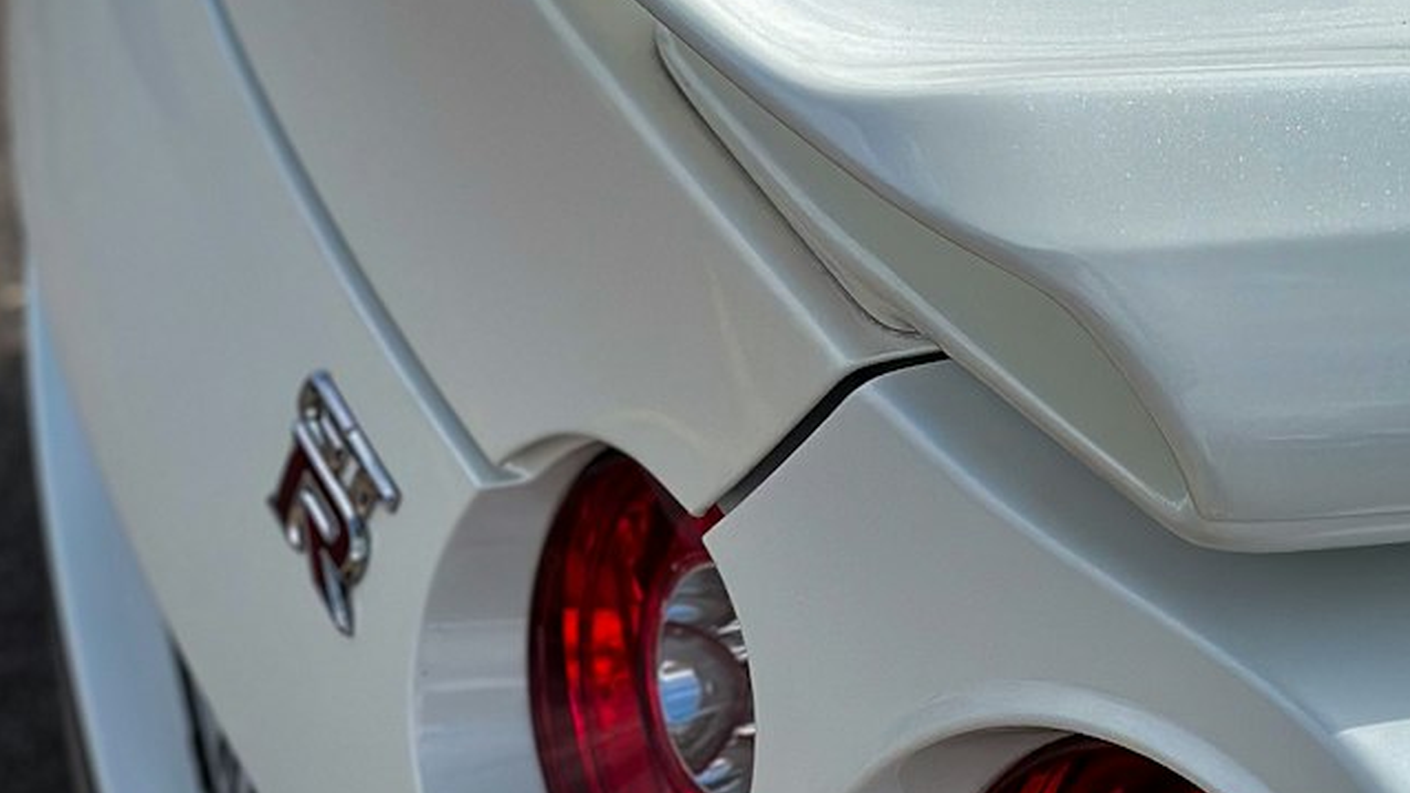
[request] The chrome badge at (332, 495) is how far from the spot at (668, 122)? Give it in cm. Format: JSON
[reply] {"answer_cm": 17.0}
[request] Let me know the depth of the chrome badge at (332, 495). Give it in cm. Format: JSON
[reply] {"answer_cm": 117.6}
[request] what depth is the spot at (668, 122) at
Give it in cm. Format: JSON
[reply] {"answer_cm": 107.0}
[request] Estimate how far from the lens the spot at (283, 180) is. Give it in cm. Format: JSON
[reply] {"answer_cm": 121.7}
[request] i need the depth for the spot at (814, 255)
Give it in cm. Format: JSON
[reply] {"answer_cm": 103.6}
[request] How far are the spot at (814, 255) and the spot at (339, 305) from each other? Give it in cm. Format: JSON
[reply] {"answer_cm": 18.9}
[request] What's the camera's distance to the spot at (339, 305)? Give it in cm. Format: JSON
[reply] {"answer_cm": 118.0}
